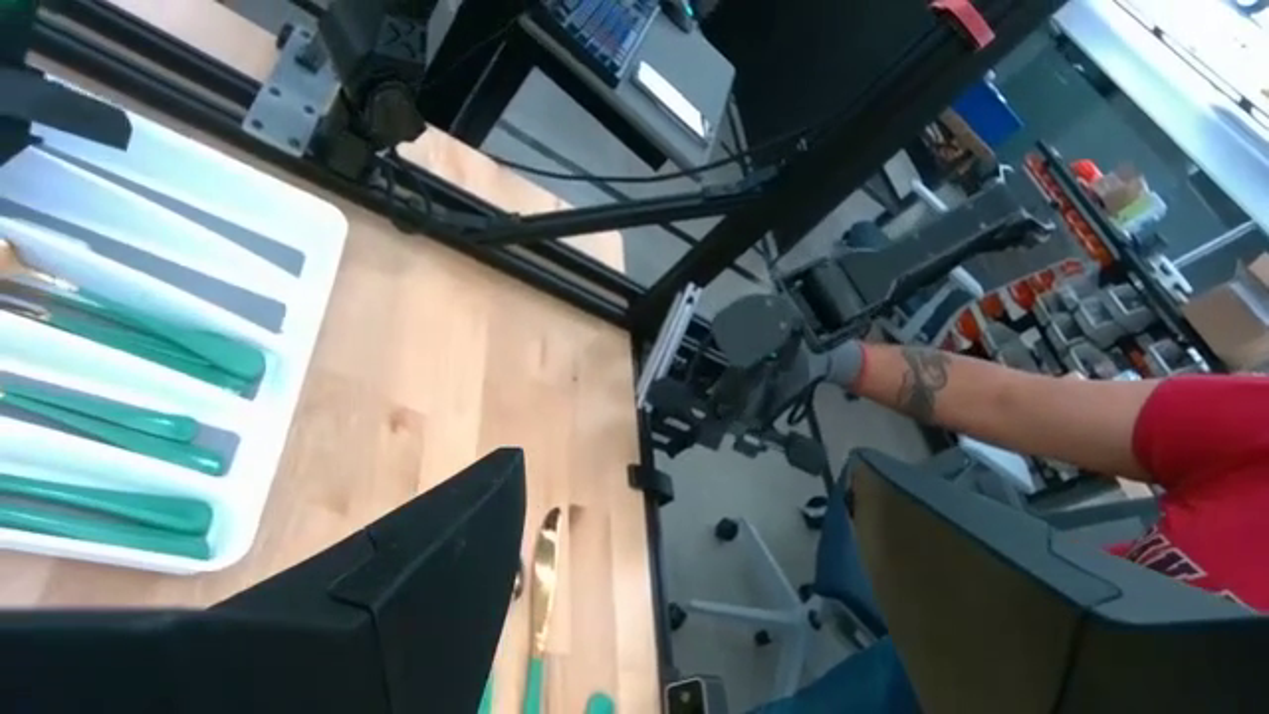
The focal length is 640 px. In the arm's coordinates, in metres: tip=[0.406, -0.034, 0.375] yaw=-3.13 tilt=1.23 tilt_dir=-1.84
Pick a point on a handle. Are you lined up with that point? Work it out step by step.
Handle: at (183, 455)
Going straight down, the gripper lands: below the image
Gap right in the image ≈ -0.094 m
Gap up in the image ≈ 0.173 m
Image right, in the arm's axes = (cos(yaw), sin(yaw)) = (cos(-3.13), sin(-3.13)) = (-1.000, -0.012)
Image up, in the arm's axes = (-sin(yaw), cos(yaw)) = (0.012, -1.000)
Move = gap right · image right + gap up · image up = -0.094 · (-1.000, -0.012) + 0.173 · (0.012, -1.000) = (0.096, -0.172) m
Goal = tip + move = (0.406, -0.034) + (0.096, -0.172) = (0.502, -0.206) m
Length of the move = √(0.096² + (-0.172)²) = 0.197 m
Lined up (within 0.02 m)? 0.197 ≥ 0.02, so no
